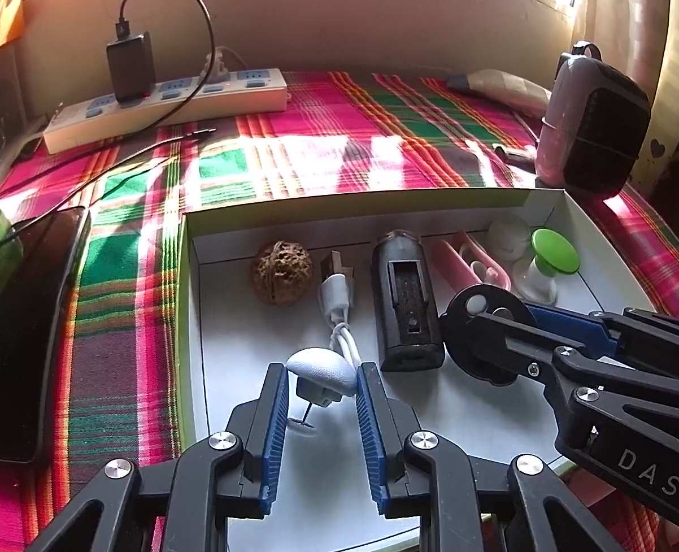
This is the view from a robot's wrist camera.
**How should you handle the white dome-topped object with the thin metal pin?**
Grip it gently by its sides and keep the thin pin from bending or poking anything.

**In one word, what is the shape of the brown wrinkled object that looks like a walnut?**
Round

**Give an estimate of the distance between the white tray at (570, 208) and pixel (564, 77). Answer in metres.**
0.120

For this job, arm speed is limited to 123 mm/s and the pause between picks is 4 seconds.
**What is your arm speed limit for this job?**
Your arm speed limit is 123 mm/s.

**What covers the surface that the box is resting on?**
A colorful plaid cloth

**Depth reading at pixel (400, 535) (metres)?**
0.099

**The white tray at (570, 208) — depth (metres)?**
0.201

